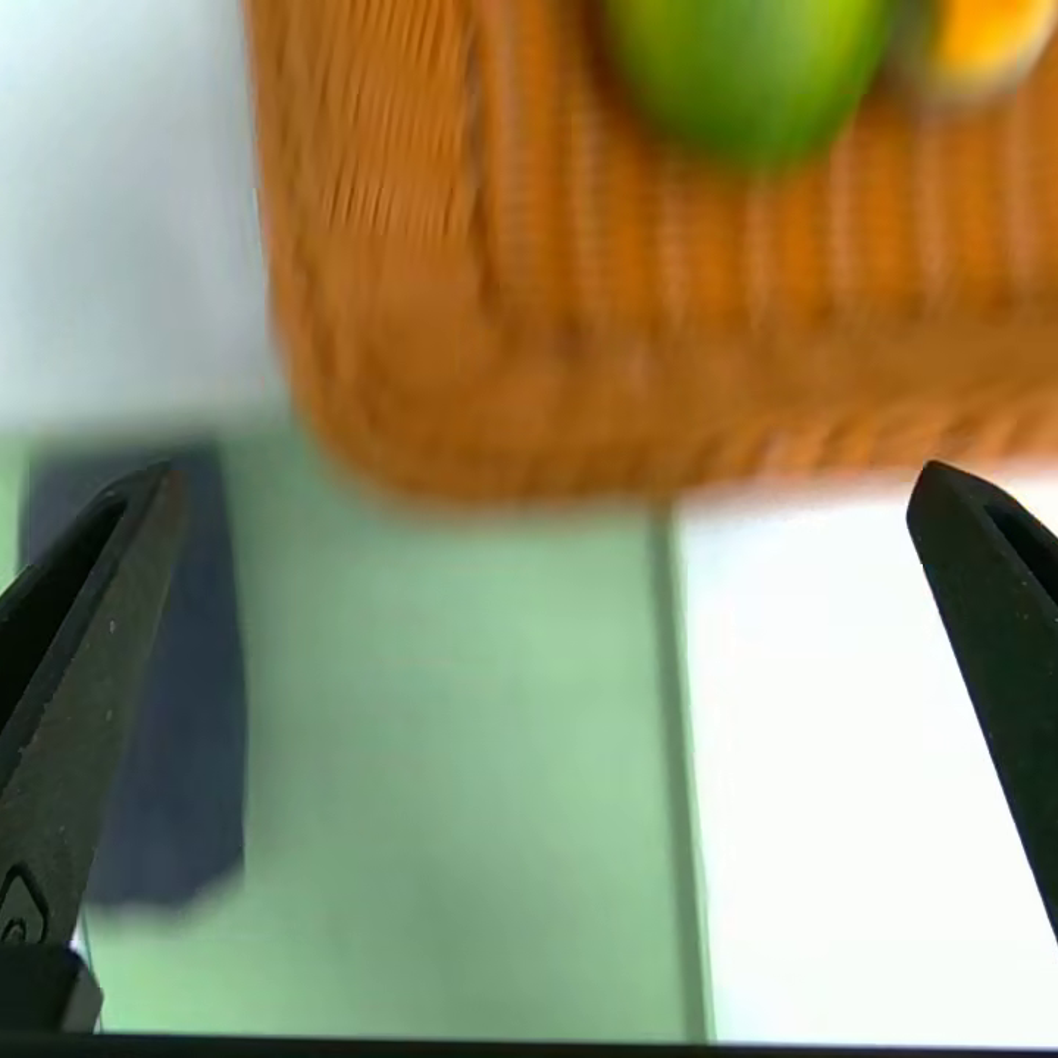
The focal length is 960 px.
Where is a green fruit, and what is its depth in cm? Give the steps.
Position in the image: (750, 71)
Opposite edges: (626, 83), (870, 83)
Span in the image = 870 − 626 = 244 px
Physical span ≈ 5.7 cm
Distance from the camera = focal length × physical span / span in the image = 960 × 5.7 / 244 = 22.4 cm
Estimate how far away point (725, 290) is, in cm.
26.8
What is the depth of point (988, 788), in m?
0.280
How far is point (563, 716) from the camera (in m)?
0.286
